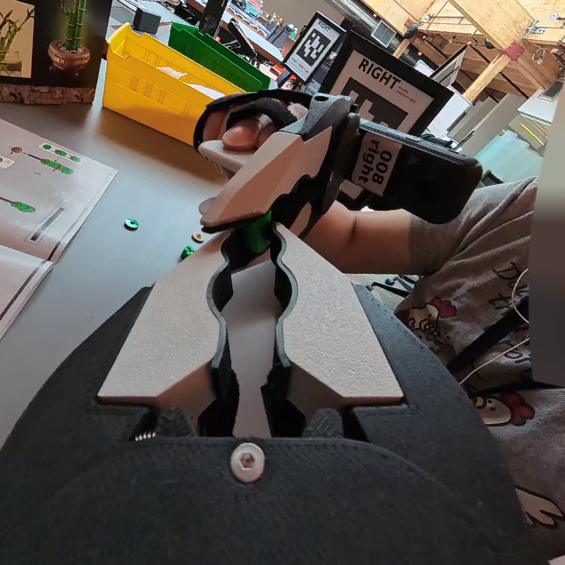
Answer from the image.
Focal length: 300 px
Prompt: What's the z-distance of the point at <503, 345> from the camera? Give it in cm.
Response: ~35.7 cm

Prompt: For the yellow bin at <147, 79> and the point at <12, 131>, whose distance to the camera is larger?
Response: the yellow bin at <147, 79>

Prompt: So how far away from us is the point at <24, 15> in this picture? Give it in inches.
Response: ~11.6 in

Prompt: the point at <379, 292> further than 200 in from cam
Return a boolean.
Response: false

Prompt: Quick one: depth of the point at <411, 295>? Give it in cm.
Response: ~47.5 cm

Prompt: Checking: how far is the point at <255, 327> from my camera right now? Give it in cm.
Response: ~34.7 cm

